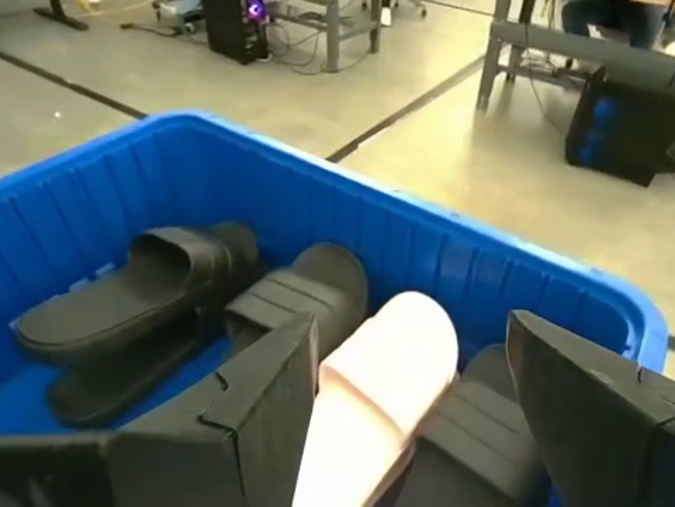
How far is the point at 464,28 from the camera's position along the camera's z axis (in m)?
4.48

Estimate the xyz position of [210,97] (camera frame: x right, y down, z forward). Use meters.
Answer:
(-0.881, -1.085, 3.298)

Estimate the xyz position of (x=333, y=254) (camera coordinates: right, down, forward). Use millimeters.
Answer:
(-3, 1, 503)

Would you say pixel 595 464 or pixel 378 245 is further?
pixel 378 245

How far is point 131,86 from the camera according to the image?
11.278 ft

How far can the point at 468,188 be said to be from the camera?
2410 mm

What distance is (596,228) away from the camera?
2144mm

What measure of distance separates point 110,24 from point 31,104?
5.967 ft

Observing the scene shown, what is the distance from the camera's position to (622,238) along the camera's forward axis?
2.09 m

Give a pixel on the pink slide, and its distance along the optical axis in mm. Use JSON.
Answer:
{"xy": [390, 358], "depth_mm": 389}

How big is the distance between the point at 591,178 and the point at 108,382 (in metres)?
2.66

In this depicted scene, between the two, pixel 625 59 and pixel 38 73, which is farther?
pixel 38 73

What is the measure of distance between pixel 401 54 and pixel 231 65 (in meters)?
1.43

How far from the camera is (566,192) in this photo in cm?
237.3

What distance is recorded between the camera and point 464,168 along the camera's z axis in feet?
8.39

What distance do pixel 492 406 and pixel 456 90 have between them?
3.39 m

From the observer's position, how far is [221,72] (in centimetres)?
362.8

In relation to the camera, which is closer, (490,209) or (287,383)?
(287,383)
